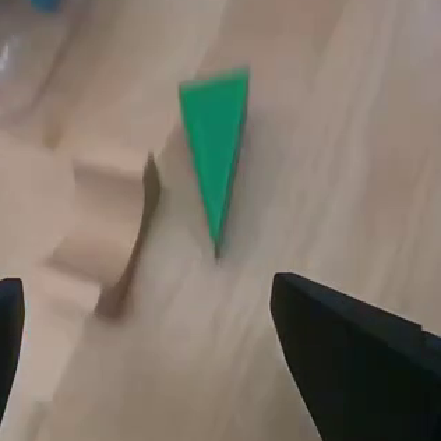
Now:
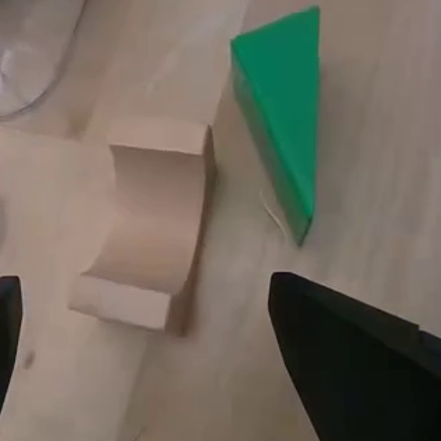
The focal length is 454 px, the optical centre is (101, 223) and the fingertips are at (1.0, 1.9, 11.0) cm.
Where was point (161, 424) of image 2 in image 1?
[88, 393]
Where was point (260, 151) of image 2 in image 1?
[195, 178]
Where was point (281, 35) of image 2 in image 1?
[216, 91]
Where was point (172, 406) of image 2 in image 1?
[99, 378]
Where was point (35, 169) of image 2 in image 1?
[12, 171]
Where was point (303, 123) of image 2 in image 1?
[223, 163]
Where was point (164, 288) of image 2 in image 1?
[104, 280]
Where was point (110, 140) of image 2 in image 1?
[76, 155]
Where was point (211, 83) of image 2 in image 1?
[167, 115]
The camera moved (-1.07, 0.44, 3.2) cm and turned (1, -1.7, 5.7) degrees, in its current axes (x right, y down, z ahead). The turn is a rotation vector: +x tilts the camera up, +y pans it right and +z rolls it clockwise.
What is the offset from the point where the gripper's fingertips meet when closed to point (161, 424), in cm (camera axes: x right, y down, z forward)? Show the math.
Match in image 1: (88, 393)
Lens distortion: small
Corrected for the turn = (88, 393) rotated by (-1, 1.7, -5.7) degrees = (119, 402)
Shift in x = 119 − 161 = -42 px
Pixels from centre = 119 − 101 = 18 px
Depth = (focal length × move right − pixels from centre × move ahead) ÷ shift = (454 × (-1.07) − 18 × 3.2) ÷ (-42) = (-485.78 − 57.6) ÷ (-42) = -543.38 ÷ (-42) = 12.9 cm
Right of the camera = (x − centre x) × depth ÷ focal length = (161 − 101) × 12.9 ÷ 454 = 1.7 cm
Down from the camera = (y − centre y) × depth ÷ focal length = (424 − 223) × 12.9 ÷ 454 = 5.7 cm
Offset = (right, down, depth) − fingertips = (1.7, 5.7, 12.9) − (1.0, 1.9, 11.0) = (0.7, 3.8, 1.9) cm
If I closed now, would that point be between the fingertips? no
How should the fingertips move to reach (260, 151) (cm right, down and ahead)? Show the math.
Match in image 1: (195, 178)
Lens distortion: small
Corrected for the turn = (195, 178) rotated by (-1, 1.7, -5.7) degrees = (204, 176)
Shift in x = 204 − 260 = -56 px
Pixels from centre = 204 − 101 = 103 px
Depth = (focal length × move right − pixels from centre × move ahead) ÷ shift = (454 × (-1.07) − 103 × 3.2) ÷ (-56) = (-485.78 − 329.6) ÷ (-56) = -815.38 ÷ (-56) = 14.6 cm
Right of the camera = (x − centre x) × depth ÷ focal length = (260 − 101) × 14.6 ÷ 454 = 5.1 cm
Down from the camera = (y − centre y) × depth ÷ focal length = (151 − 223) × 14.6 ÷ 454 = -2.3 cm
Offset = (right, down, depth) − fingertips = (5.1, -2.3, 14.6) − (1.0, 1.9, 11.0) = (4.1, -4.2, 3.6) cm
If I closed now, would that point be between the fingertips? no
